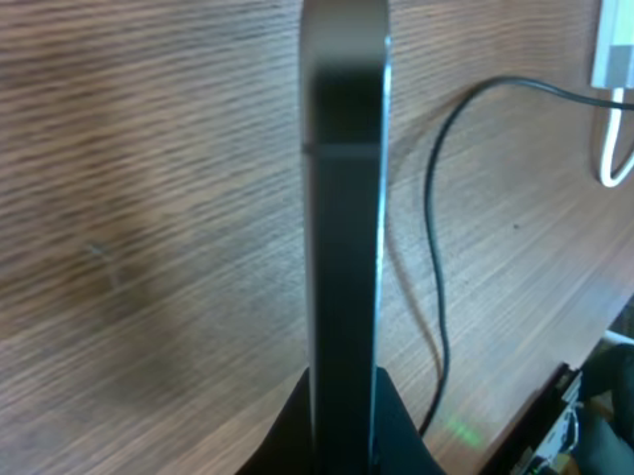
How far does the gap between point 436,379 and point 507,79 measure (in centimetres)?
19.0

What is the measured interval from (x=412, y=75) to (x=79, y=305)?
15.4cm

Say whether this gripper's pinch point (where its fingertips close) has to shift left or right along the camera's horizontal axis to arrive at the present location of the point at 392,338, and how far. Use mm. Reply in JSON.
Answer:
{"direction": "right", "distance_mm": 36}

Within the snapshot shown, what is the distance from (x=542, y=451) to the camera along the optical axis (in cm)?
41.2

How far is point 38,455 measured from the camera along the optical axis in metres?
0.131

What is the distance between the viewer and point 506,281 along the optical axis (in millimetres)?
306

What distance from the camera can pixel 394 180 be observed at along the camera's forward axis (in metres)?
0.196

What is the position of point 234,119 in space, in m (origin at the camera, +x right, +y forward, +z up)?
(-0.026, 0.140, 0.038)

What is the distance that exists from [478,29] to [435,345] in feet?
0.590

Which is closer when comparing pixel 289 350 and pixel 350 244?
pixel 350 244

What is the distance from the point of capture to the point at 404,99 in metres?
0.186

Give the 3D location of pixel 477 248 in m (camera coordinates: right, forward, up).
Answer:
(0.102, 0.264, -0.007)

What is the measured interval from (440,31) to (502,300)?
205 mm

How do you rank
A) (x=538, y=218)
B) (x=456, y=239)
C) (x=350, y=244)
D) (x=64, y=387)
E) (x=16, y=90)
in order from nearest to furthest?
(x=350, y=244), (x=16, y=90), (x=64, y=387), (x=456, y=239), (x=538, y=218)

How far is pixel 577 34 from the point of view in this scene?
0.887 ft

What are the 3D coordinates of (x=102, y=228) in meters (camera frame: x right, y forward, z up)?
(-0.060, 0.124, 0.002)

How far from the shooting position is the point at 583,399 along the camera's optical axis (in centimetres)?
158.6

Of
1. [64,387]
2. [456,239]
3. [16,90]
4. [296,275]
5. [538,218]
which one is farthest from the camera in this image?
[538,218]

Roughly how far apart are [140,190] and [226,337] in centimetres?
6.4

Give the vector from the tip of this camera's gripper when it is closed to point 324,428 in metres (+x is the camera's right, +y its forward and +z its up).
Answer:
(-0.005, -0.034, 0.007)

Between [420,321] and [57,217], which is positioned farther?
[420,321]

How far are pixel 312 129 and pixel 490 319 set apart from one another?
0.984 feet

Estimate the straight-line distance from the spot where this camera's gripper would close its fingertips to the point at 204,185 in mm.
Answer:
79

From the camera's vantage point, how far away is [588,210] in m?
0.380

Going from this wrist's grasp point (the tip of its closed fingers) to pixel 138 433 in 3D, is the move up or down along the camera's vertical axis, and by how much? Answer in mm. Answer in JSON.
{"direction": "down", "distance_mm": 33}

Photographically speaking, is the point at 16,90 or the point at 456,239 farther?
the point at 456,239

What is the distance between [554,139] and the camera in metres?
0.291
